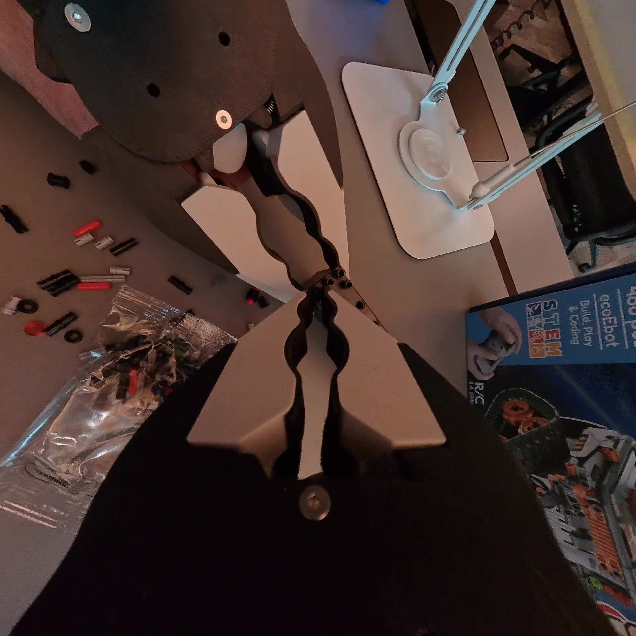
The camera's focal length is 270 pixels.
Estimate the camera's range to pixel column 208, row 427.
=> 6.7 cm
Estimate the camera's range to pixel column 592, row 250.
=> 181.2 cm
Estimate the camera's range to pixel column 480, row 368.
=> 26.9 cm
